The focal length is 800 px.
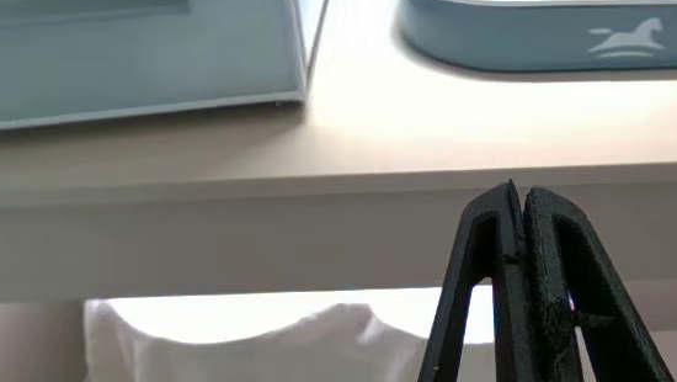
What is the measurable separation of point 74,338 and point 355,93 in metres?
0.632

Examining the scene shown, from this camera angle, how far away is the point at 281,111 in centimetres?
57.7

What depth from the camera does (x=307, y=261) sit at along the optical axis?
1.813 feet

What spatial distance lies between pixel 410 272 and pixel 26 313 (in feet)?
1.898

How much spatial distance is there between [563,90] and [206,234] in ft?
0.875

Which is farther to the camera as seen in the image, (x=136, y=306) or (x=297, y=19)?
(x=136, y=306)

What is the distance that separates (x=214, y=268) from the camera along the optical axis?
563 millimetres

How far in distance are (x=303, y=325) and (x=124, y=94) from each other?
29.2cm

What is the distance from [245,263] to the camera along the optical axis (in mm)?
557

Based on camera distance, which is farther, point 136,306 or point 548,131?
point 136,306

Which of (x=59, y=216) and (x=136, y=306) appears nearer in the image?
(x=59, y=216)

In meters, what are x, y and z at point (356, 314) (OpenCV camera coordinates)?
(0.018, 0.117, 0.758)

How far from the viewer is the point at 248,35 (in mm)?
544

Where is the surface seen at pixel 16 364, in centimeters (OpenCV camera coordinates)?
(-35.0, 19.2, 92.7)

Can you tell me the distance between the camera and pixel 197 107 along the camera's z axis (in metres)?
0.574

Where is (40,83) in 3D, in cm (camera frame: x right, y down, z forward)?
(-19.5, -7.0, 57.5)

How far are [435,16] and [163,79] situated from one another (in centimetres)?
20.1

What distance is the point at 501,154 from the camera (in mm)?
505

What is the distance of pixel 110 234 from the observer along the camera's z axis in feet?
1.806

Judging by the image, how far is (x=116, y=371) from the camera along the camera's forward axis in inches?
34.67

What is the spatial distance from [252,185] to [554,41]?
24.4 centimetres
